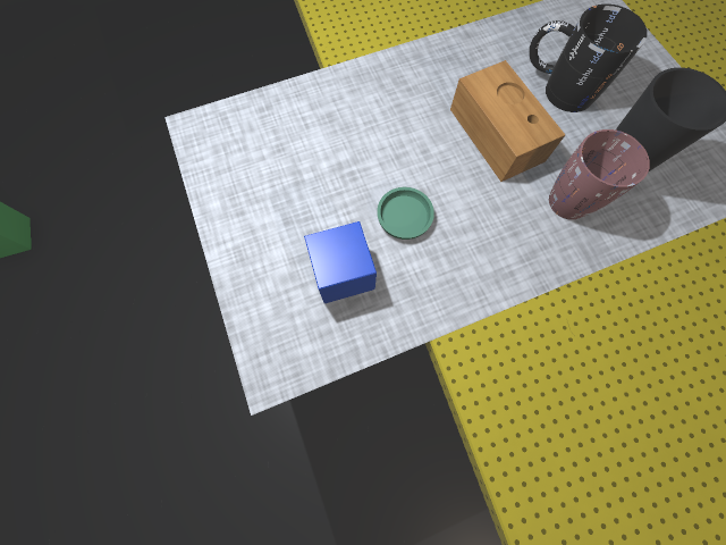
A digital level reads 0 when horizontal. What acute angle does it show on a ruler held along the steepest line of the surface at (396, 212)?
approx. 0 degrees
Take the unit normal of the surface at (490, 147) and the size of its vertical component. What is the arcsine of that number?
approx. 0 degrees
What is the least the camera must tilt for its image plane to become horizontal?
approx. 19 degrees
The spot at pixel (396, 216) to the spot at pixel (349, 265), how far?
approx. 10.6 centimetres
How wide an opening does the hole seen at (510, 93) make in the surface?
approx. 3.1 centimetres
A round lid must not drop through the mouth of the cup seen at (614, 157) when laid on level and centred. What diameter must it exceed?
approx. 6.0 centimetres
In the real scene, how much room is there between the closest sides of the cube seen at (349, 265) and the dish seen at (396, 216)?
approx. 2.8 centimetres
